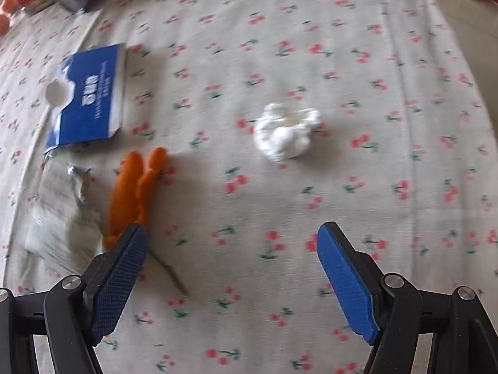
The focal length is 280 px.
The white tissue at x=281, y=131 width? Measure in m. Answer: 0.035 meters.
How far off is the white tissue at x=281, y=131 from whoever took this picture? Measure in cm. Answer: 16.5 centimeters.
